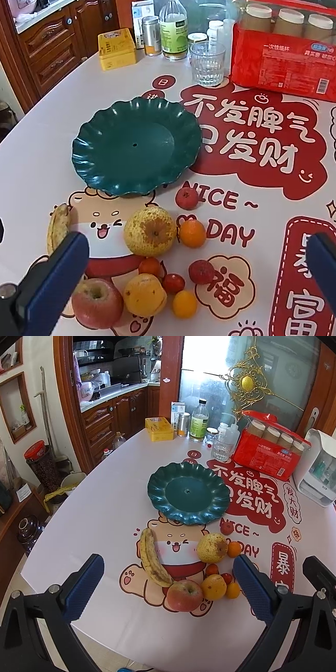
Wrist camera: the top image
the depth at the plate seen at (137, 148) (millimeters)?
484
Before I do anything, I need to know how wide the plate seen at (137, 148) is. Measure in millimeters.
243
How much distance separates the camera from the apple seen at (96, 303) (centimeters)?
26.2
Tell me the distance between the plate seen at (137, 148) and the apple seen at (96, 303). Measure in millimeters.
289
